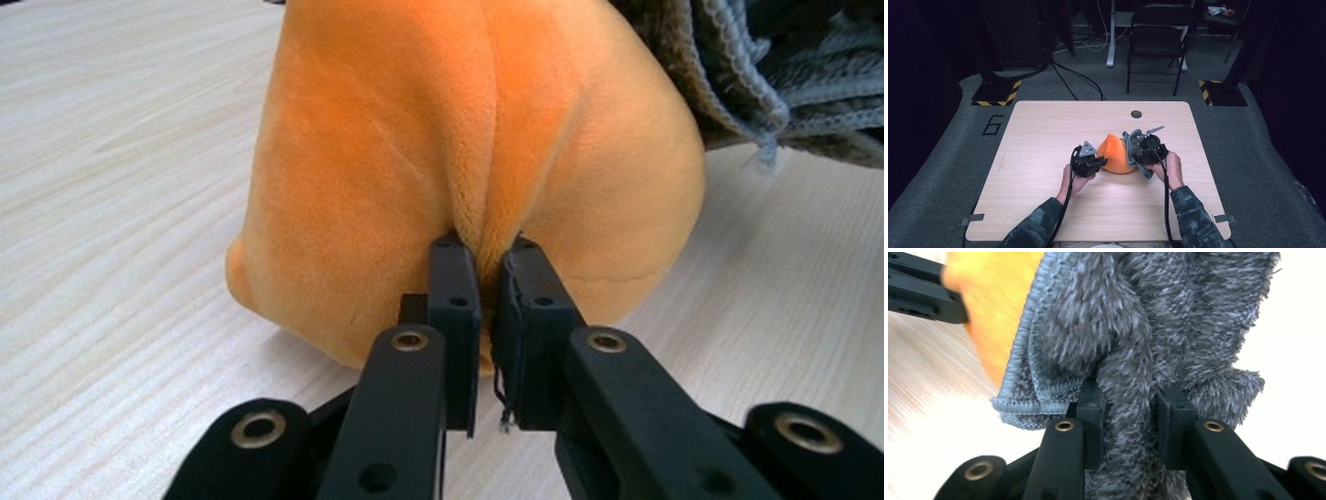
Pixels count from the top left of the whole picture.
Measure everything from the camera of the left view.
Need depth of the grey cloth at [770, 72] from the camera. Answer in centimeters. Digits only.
14.3
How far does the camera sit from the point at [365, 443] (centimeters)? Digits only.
5.2
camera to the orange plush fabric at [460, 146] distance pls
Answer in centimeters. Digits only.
9.0
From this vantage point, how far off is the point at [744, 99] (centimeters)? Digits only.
13.8
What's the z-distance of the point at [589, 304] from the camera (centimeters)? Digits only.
11.9
